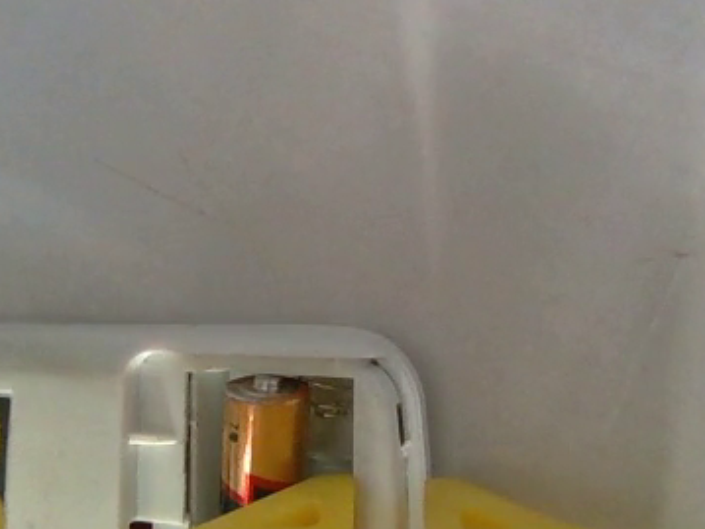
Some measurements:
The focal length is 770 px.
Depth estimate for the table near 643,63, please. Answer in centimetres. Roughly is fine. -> ~9 cm.
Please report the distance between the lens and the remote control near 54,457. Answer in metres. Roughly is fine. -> ~0.10 m.
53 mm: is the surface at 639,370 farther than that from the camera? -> Yes.
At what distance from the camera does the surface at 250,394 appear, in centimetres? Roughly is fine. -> ~9 cm.
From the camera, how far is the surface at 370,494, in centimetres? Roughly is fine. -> ~9 cm.
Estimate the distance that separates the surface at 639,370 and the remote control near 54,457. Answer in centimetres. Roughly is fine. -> ~7 cm.
